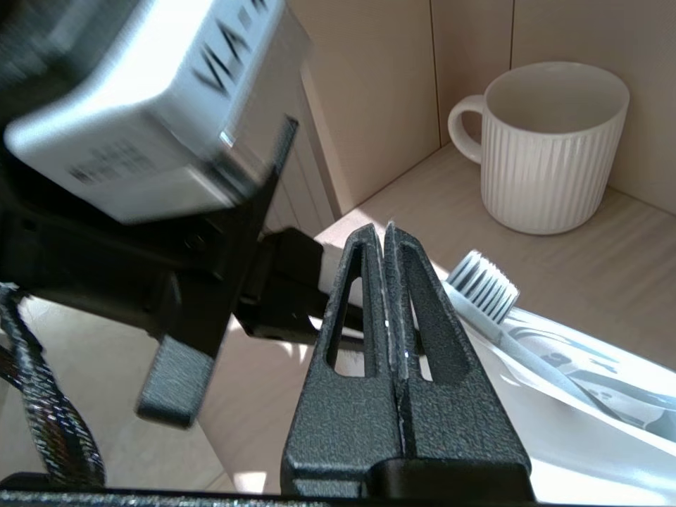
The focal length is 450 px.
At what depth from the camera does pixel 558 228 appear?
13.06 inches

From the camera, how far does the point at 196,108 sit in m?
0.062

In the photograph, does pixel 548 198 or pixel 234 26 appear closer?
pixel 234 26

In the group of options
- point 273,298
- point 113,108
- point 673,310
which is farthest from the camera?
point 673,310

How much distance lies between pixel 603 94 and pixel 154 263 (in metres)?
0.311

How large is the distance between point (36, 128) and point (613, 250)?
1.144ft

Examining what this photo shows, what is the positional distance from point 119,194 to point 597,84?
0.331 meters

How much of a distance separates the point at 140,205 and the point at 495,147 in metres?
0.281

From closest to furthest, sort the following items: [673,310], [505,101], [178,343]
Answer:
[178,343], [673,310], [505,101]

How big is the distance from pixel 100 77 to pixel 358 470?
69 millimetres

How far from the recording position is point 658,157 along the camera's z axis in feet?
1.021

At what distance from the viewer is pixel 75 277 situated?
0.420 ft

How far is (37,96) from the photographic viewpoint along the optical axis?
0.230 ft

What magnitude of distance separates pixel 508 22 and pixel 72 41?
1.172 feet

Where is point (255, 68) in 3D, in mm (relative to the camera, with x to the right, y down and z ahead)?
(-13, -29, 70)

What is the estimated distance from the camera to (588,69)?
310 millimetres

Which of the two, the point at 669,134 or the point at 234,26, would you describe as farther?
the point at 669,134

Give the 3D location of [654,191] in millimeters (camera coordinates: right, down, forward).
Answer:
(232, -46, 327)

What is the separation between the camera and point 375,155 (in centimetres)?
39.1

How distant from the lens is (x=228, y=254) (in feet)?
0.428

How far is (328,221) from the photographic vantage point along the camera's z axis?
41.8 cm

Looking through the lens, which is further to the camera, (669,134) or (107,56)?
(669,134)

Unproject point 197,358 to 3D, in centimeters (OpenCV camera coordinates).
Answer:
(-3.7, 2.8, 11.9)
